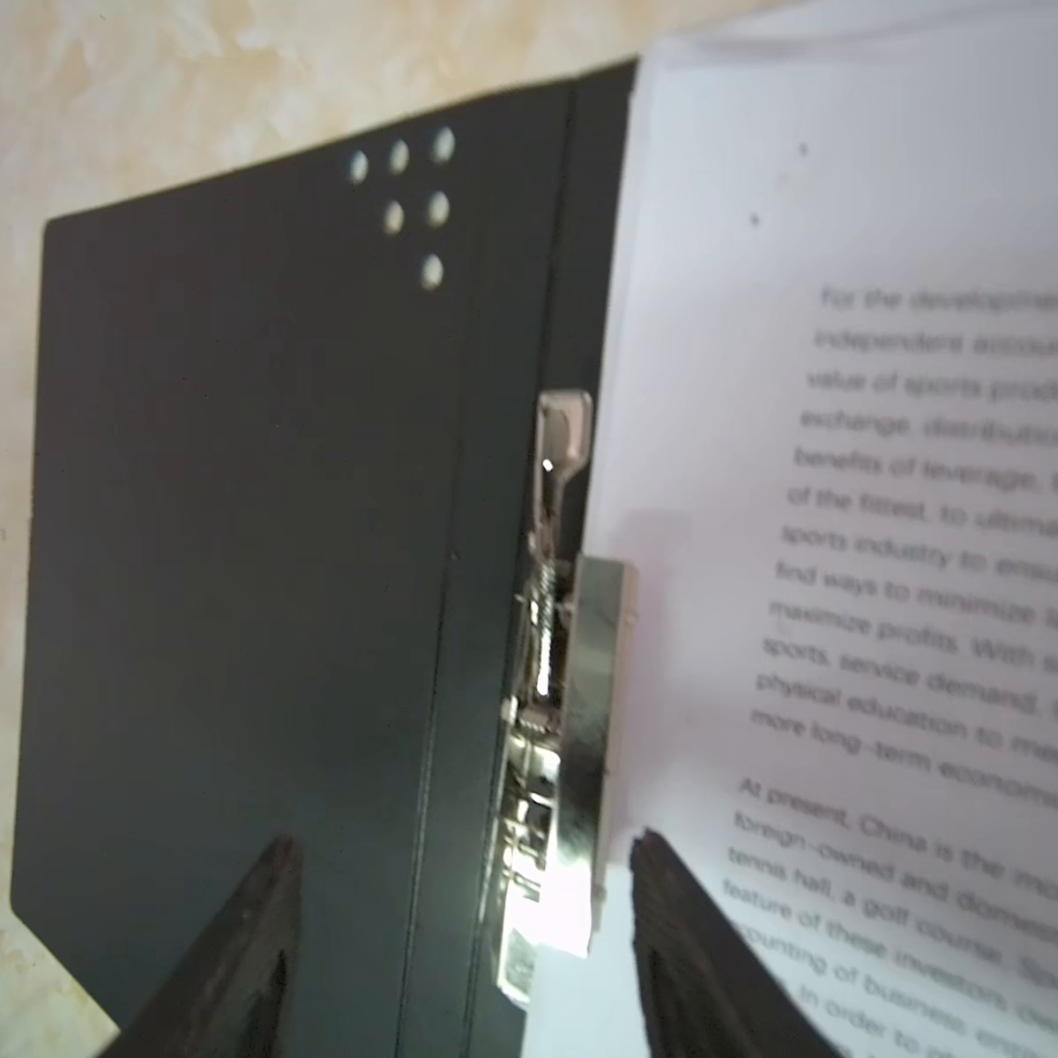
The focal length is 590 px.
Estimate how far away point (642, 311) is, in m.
0.123
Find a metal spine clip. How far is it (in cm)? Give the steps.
Pixel: (546, 894)
Endpoints: (507, 694), (610, 704)
Span in pixels = sqrt((610 - 507)^2 + (704 - 694)^2) = 103 px
Actual span: about 2.4 cm
Depth = focal length * actual span / span in pixels = 590 * 2.4 / 103 = 13.7 cm
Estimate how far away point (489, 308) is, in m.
0.146
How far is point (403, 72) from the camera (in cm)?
16.3
